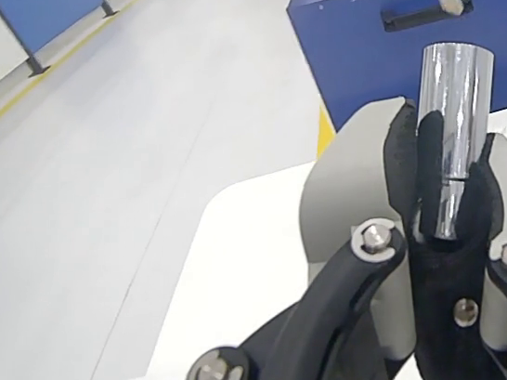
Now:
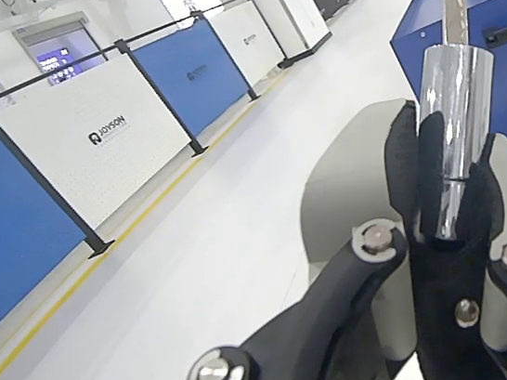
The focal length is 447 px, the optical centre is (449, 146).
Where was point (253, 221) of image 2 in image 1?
[108, 159]
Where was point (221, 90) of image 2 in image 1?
[68, 1]
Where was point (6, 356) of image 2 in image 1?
out of view
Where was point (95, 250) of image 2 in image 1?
out of view
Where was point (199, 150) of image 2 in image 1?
[38, 69]
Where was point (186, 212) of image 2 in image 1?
[22, 142]
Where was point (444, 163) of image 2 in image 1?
moved
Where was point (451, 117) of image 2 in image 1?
moved
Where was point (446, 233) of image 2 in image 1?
moved
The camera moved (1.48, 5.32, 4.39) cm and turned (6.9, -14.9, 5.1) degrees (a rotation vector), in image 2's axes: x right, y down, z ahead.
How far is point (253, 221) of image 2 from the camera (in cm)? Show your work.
Same point in image 1: (108, 159)
Lens distortion: too large to triangulate
Depth by eye ≈ 238.5 cm
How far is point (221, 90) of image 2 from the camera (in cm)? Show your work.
Same point in image 1: (68, 1)
Lens distortion: too large to triangulate
Depth by eye ≈ 477.1 cm
